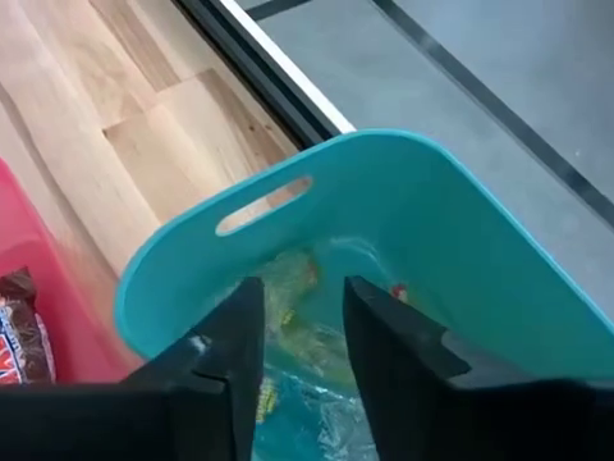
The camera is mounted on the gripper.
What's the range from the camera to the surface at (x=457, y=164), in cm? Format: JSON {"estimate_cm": 17.4}
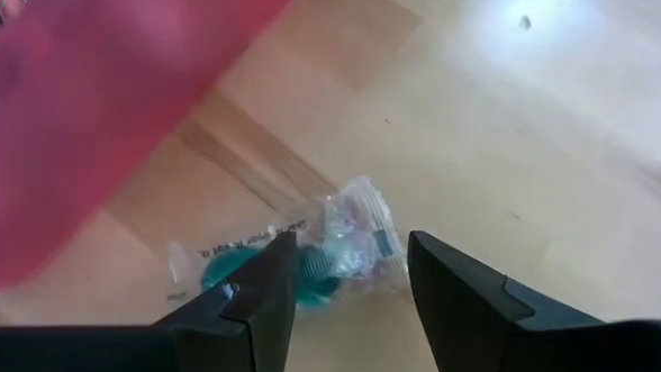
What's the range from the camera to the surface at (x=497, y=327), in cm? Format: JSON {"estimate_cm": 6.5}
